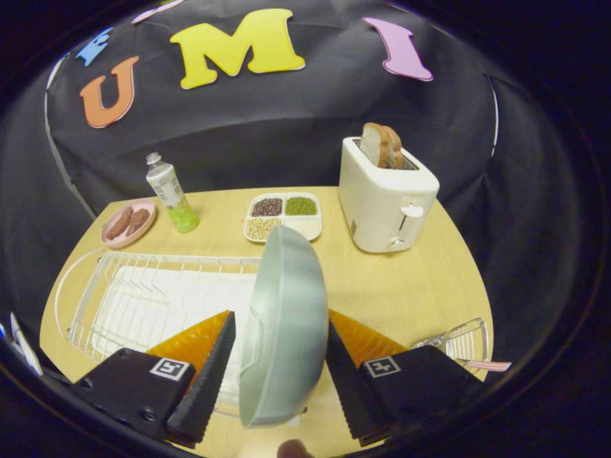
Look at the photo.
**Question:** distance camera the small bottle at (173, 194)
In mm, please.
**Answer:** 362

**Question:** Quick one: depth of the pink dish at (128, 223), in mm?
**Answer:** 454

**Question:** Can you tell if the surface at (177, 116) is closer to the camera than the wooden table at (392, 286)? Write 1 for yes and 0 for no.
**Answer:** 0

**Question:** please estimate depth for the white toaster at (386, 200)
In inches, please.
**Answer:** 11.6

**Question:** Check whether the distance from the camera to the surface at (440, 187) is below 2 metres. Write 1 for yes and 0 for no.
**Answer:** 1

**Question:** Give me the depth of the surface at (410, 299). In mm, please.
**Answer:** 323

